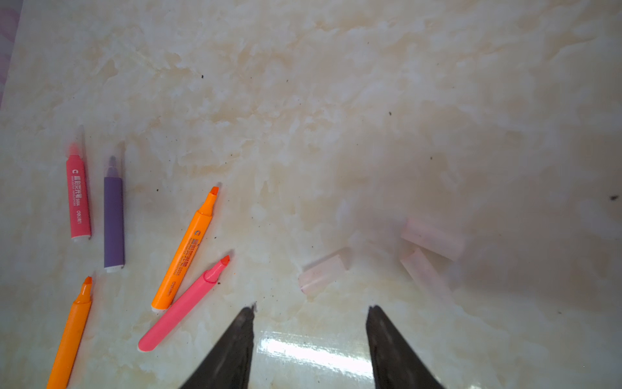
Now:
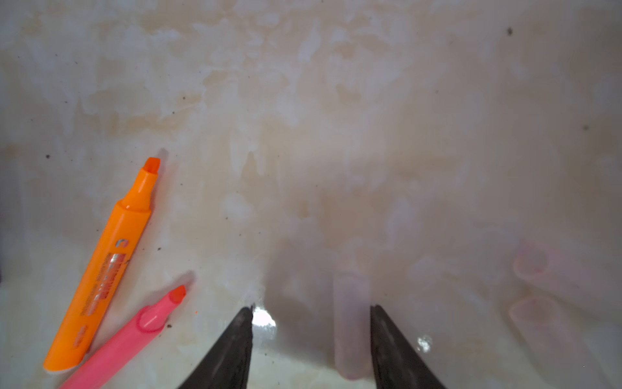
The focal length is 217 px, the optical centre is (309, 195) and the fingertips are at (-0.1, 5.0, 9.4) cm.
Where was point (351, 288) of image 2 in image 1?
[318, 252]
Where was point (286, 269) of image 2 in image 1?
[283, 244]
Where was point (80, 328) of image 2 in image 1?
[171, 283]
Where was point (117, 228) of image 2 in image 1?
[196, 224]
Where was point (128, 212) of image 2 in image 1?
[201, 215]
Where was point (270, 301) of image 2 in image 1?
[275, 263]
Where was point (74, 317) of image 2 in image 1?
[169, 275]
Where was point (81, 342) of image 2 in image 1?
[170, 292]
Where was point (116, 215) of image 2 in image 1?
[196, 217]
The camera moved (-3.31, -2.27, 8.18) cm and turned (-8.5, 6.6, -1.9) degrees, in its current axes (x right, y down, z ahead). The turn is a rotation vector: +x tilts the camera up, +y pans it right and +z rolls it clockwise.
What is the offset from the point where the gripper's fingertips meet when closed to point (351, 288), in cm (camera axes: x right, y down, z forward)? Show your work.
Match in image 1: (318, 252)
Lens distortion: small
Without the rotation = (318, 252) rotated by (8.5, -6.6, 1.9) degrees = (292, 219)
Disparity in y = 219 − 288 = -69 px
Pixels from centre = 219 − 195 = 24 px
Depth = (focal length × move down − pixels from centre × move ahead) ÷ disparity = (217 × (-2.27) − 24 × 8.18) ÷ (-69) = (-492.59 − 196.32) ÷ (-69) = -688.91 ÷ (-69) = 10.0 cm
Right of the camera ≈ 1.9 cm
Down from the camera ≈ 4.0 cm
From the fingertips = (right, down, depth) − fingertips = (1.9, 4.0, 10.0) − (-0.1, 5.0, 9.4) = (2.0, -1.0, 0.6) cm
Would closing now pinch that exact spot? maybe
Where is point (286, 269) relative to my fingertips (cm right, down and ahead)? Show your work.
Match in image 1: (283, 244)
Lens distortion: small
Without the rotation = (283, 244) rotated by (8.5, -6.6, 1.9) degrees = (257, 210)
Disparity in y = 210 − 269 = -59 px
Pixels from centre = 210 − 195 = 15 px
Depth = (focal length × move down − pixels from centre × move ahead) ÷ disparity = (217 × (-2.27) − 15 × 8.18) ÷ (-59) = (-492.59 − 122.7) ÷ (-59) = -615.29 ÷ (-59) = 10.4 cm
Right of the camera ≈ -1.1 cm
Down from the camera ≈ 3.3 cm
From the fingertips = (right, down, depth) − fingertips = (-1.1, 3.3, 10.4) − (-0.1, 5.0, 9.4) = (-1.0, -1.7, 1.0) cm
Would closing now pinch that exact spot? no
